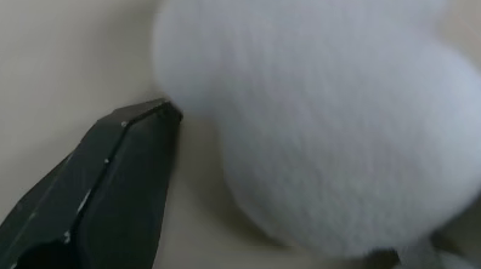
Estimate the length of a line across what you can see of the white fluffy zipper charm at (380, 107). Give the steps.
Physical span: about 4.6 cm
Edges: (226, 178), (474, 65)
Span in the image = sqrt((474 - 226)^2 + (178 - 65)^2) = 273 px
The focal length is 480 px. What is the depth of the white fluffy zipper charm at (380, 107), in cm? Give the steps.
Distance = focal length * physical span / span in the image = 480 * 4.6 / 273 = 8.1 cm
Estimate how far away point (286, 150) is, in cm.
7.5
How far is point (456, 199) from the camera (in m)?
0.076
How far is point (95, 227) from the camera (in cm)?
6.2
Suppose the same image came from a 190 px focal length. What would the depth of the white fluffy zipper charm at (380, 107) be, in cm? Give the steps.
Distance = focal length * physical span / span in the image = 190 * 4.6 / 273 = 3.2 cm
